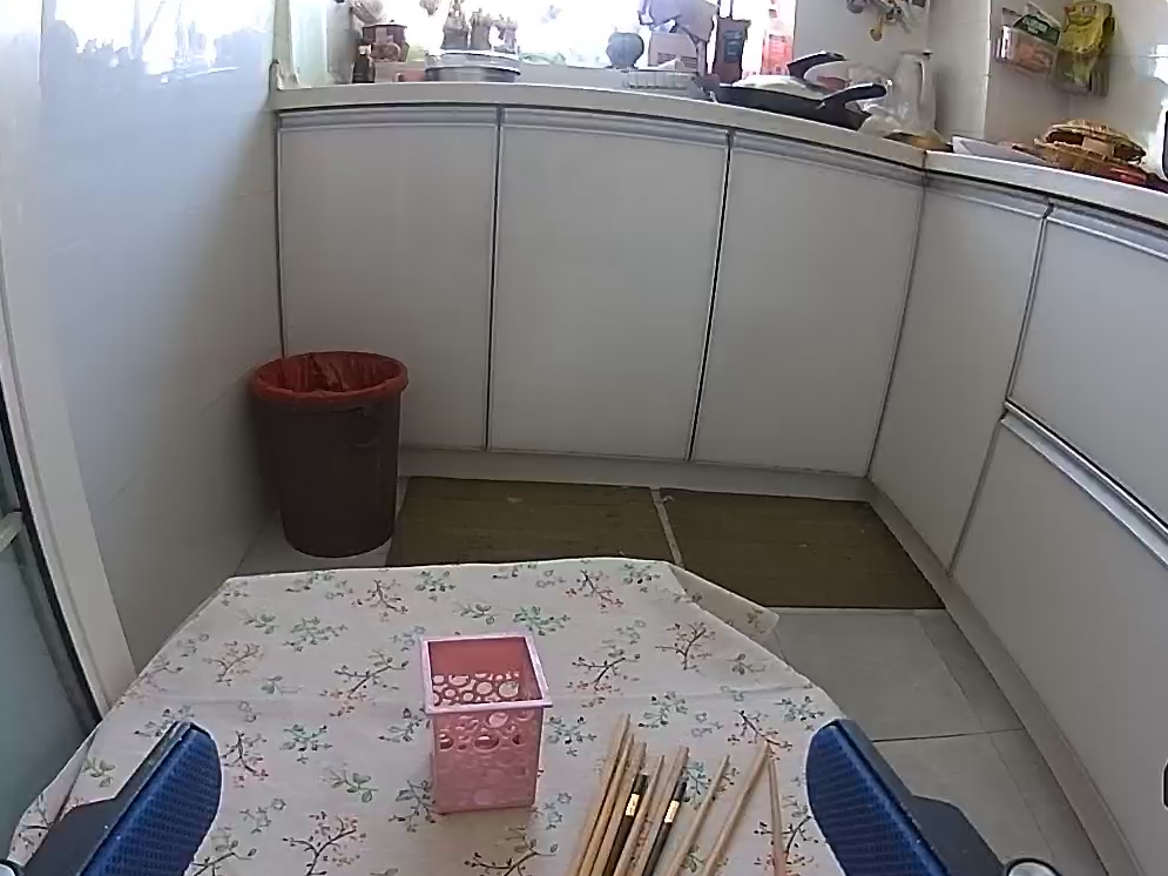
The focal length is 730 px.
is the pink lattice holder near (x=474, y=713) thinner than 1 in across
No
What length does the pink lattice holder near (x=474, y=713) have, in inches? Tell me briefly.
close to 4.6 in
